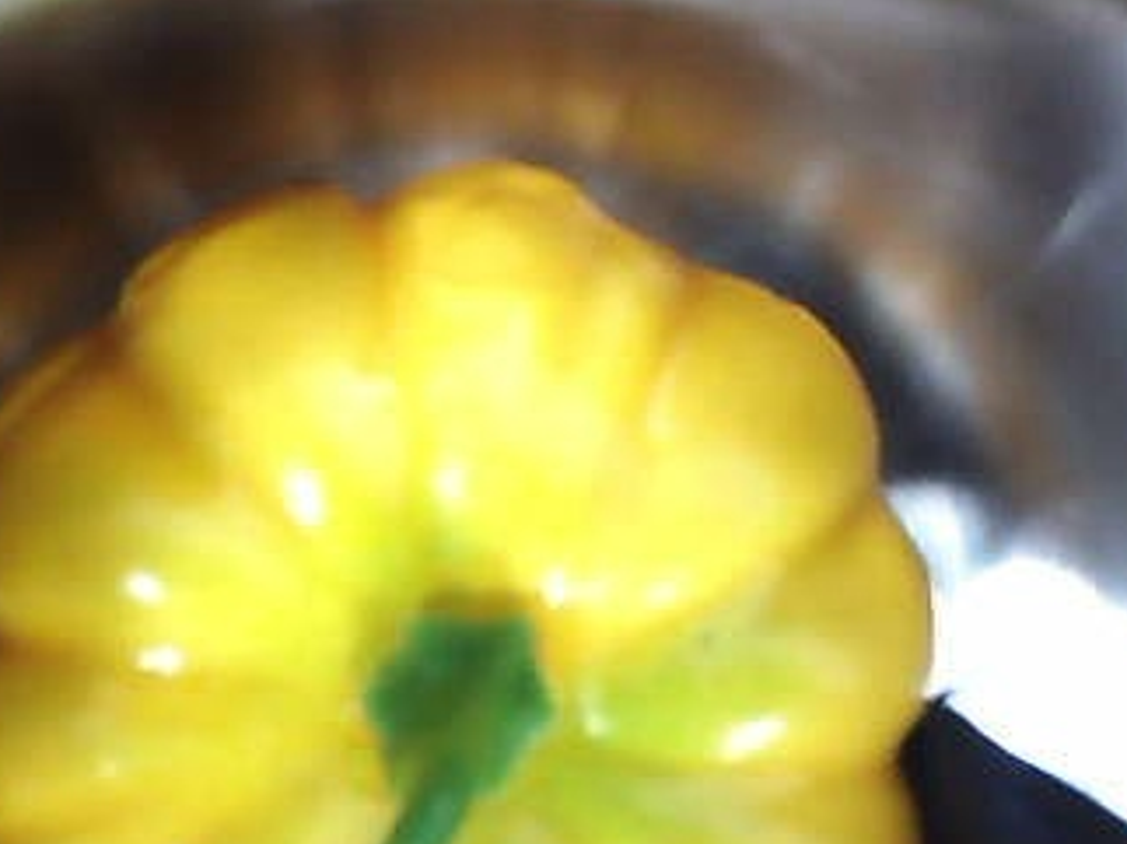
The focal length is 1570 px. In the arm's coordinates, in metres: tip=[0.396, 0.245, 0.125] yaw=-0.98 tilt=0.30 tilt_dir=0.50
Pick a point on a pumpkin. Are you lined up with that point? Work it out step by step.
Pumpkin: at (432, 684)
Where the gripper would land: (435, 759)
Error right in the picture ≈ -0.001 m
Error up in the picture ≈ 0.011 m
Picture right, in the arm's axes = (cos(yaw), sin(yaw)) = (cos(-0.98), sin(-0.98)) = (0.557, -0.830)
Picture up, in the arm's axes = (-sin(yaw), cos(yaw)) = (0.830, 0.557)
Move = error right × picture right + error up × picture up = -0.001 × (0.557, -0.830) + 0.011 × (0.830, 0.557) = (0.009, 0.007) m
New position = tip + move = (0.396, 0.245) + (0.009, 0.007) = (0.405, 0.252) m
Distance to move = √(0.009² + 0.007²) = 0.011 m
Lined up (within 0.02 m)? 0.011 < 0.02, so yes
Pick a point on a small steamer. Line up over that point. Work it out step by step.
Small steamer: at (1100, 5)
Where the gripper would land: (435, 759)
Error right in the picture ≈ 0.050 m
Error up in the picture ≈ 0.058 m
Picture right, in the arm's axes = (cos(yaw), sin(yaw)) = (cos(-0.98), sin(-0.98)) = (0.557, -0.830)
Picture up, in the arm's axes = (-sin(yaw), cos(yaw)) = (0.830, 0.557)
Move = error right × picture right + error up × picture up = 0.050 × (0.557, -0.830) + 0.058 × (0.830, 0.557) = (0.076, -0.009) m
New position = tip + move = (0.396, 0.245) + (0.076, -0.009) = (0.472, 0.236) m
Distance to move = √(0.076² + (-0.009)²) = 0.077 m
Lined up before moving (within 0.02 m)? 0.077 ≥ 0.02, so no
